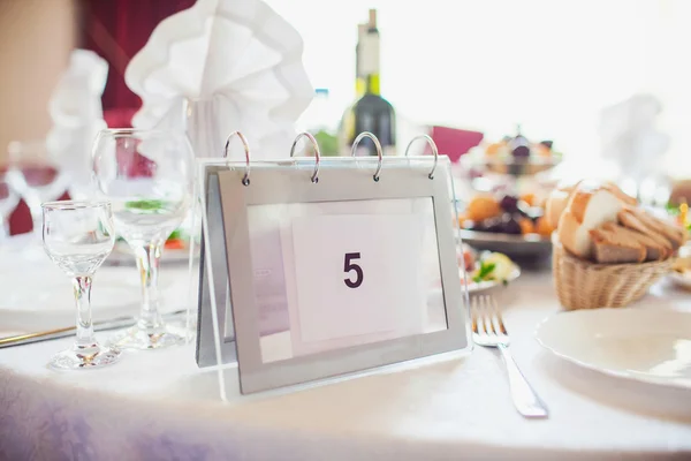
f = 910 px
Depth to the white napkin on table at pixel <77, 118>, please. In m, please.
1.292
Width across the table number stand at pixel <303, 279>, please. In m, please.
0.197
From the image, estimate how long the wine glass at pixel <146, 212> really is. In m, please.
0.194
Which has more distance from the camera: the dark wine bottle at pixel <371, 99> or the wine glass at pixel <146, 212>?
dark wine bottle
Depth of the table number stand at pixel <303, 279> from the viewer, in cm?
72.6
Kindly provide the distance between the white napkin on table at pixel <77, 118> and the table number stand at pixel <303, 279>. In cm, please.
69.4
